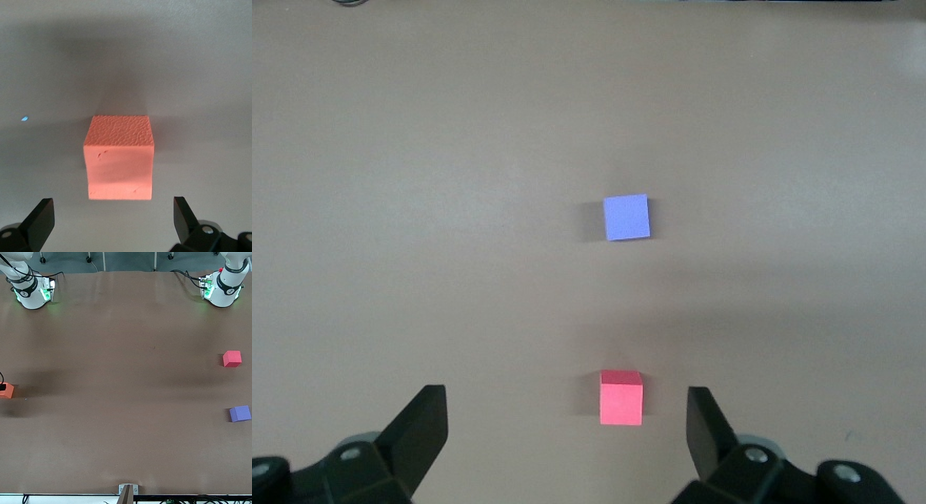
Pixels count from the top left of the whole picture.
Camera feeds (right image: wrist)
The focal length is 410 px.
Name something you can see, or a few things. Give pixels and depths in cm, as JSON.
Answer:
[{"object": "red-pink cube", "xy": [621, 397], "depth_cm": 59.9}, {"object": "purple cube", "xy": [628, 217], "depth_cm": 57.9}]

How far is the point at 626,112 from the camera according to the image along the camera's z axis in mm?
625

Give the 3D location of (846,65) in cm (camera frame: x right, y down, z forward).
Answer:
(39.1, -29.4, 62.2)

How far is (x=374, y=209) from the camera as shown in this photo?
0.633 metres

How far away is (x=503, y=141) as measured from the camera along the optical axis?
62.7cm

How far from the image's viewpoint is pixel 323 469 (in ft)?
0.332

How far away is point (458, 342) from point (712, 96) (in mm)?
554

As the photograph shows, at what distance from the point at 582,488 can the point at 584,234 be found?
41.9cm

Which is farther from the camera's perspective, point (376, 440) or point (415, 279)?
point (415, 279)

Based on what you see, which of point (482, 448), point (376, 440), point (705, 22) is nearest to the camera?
point (376, 440)

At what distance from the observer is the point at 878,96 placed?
2.051ft

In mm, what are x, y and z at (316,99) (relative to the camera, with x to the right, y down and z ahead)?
(-423, -242, 621)

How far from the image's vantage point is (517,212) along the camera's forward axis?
635mm

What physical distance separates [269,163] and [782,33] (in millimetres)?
815

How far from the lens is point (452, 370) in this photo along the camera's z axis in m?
0.653

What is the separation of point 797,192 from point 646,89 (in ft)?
0.935

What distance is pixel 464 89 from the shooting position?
62.1 centimetres

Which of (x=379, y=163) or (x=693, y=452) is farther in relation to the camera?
(x=379, y=163)
